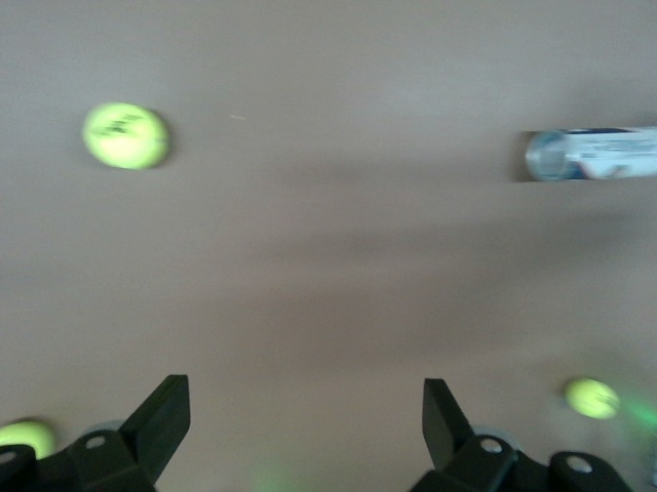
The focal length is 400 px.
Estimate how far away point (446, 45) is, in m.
0.521
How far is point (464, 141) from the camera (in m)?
0.567
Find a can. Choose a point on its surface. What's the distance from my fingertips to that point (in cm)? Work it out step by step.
Where the fingertips would meet: pixel (306, 400), depth ≈ 16.4 cm
Can: pixel (591, 156), depth ≈ 54.7 cm
Ahead = object depth - fingertip depth = 54.7 - 16.4 = 38.3 cm
Right of the fingertips ≈ 37.1 cm
Down from the fingertips ≈ -19.3 cm
Total distance = √(ahead² + right² + down²) = √(38.3² + 37.1² + (-19.3)²) = 56.7 cm
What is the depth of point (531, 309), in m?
0.688
